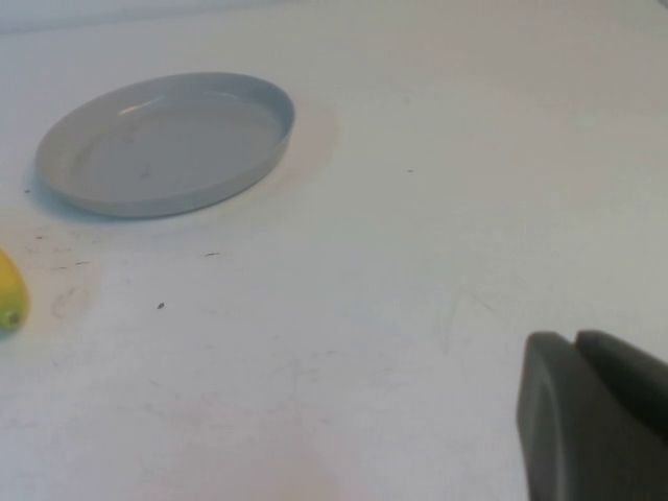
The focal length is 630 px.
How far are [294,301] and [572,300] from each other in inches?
5.65

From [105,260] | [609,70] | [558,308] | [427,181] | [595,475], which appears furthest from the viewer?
[609,70]

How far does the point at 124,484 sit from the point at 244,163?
237mm

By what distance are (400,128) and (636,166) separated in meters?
0.160

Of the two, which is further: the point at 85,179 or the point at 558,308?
the point at 85,179

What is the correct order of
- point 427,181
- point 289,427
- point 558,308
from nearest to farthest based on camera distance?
1. point 289,427
2. point 558,308
3. point 427,181

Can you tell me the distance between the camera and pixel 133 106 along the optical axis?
1.628 feet

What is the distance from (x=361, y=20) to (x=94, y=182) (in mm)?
333

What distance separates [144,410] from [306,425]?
0.242ft

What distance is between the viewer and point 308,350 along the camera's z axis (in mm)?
306

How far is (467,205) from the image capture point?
390mm

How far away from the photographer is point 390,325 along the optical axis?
316 mm

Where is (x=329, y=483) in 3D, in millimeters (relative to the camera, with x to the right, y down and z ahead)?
(2, 91, 253)

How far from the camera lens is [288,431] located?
0.272m

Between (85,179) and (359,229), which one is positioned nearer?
(359,229)

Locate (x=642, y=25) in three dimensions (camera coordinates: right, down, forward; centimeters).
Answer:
(29.6, -21.7, 59.0)

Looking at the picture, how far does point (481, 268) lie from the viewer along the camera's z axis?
0.345 meters

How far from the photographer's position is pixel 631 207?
38.2 cm

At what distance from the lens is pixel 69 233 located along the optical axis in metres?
0.384

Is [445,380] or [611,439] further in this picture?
[445,380]

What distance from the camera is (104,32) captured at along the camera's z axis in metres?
0.626

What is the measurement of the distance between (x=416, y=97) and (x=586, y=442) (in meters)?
0.448

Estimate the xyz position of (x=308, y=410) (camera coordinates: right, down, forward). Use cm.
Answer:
(-0.7, 6.8, 27.9)
